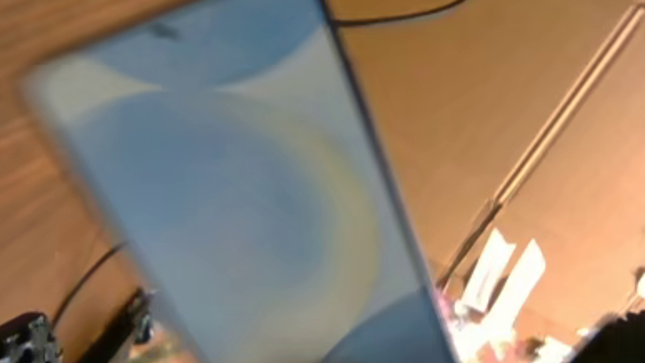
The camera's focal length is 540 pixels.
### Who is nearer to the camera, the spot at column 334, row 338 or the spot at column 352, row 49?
spot at column 334, row 338

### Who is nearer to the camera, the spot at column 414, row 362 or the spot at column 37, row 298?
spot at column 414, row 362

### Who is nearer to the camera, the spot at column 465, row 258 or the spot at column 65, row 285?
spot at column 65, row 285

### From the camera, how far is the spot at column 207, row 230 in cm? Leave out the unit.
15

